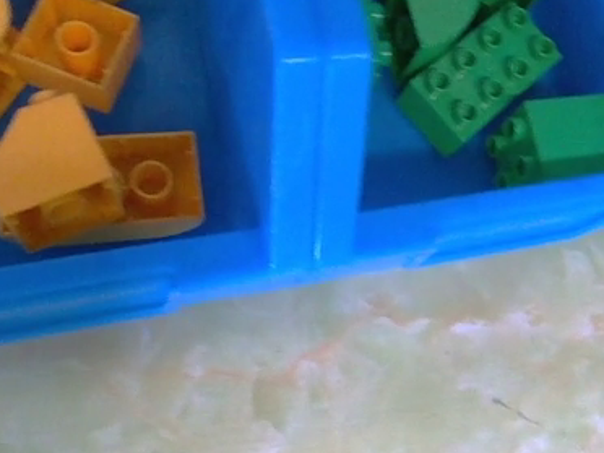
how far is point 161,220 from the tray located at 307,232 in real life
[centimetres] 6.0
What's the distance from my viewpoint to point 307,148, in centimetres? 15.8
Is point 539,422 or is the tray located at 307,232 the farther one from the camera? point 539,422
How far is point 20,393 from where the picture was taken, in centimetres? 21.5
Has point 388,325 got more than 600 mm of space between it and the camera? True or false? false
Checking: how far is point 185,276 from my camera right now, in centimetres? 18.1
